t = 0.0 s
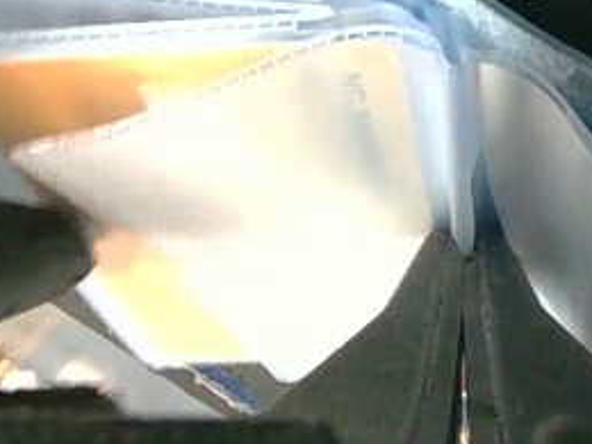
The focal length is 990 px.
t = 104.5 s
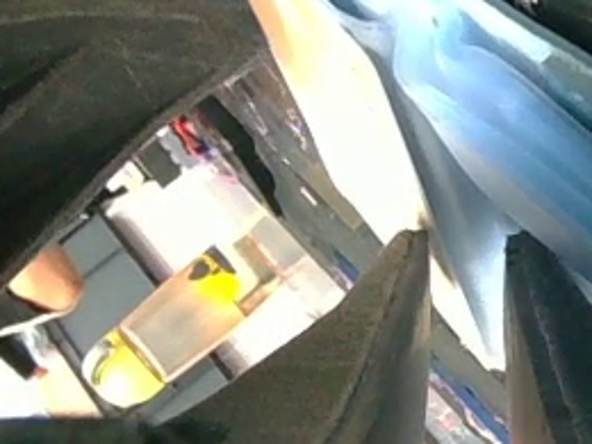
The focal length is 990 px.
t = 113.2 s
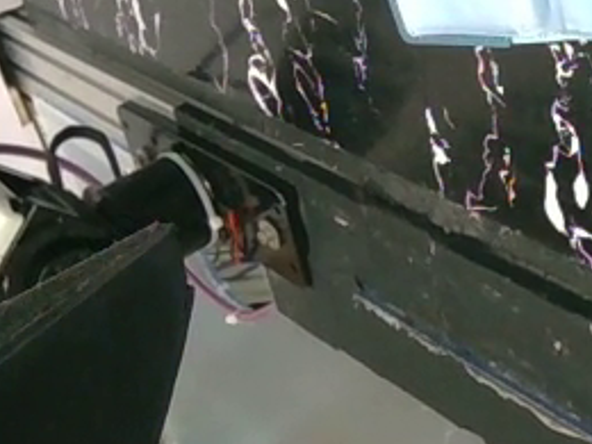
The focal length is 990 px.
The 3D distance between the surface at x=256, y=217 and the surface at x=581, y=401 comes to 24.3 centimetres.
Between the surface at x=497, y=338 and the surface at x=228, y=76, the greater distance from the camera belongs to the surface at x=228, y=76.
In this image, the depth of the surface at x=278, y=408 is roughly 75.6 centimetres.
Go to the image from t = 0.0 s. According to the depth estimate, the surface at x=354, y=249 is 15.6 centimetres from the camera.
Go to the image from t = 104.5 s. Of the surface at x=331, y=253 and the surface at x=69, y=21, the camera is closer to the surface at x=69, y=21.
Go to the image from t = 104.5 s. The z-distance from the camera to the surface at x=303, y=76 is 17.1 centimetres.
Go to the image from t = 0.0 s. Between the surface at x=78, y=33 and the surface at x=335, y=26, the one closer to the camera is the surface at x=335, y=26.
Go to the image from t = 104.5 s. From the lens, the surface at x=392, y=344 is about 10.0 centimetres away.
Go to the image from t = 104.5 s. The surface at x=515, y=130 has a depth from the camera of 10.1 centimetres.
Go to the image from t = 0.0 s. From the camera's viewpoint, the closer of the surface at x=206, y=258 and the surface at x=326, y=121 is the surface at x=326, y=121.
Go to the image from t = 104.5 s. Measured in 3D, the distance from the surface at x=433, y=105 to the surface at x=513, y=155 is 1.3 centimetres.
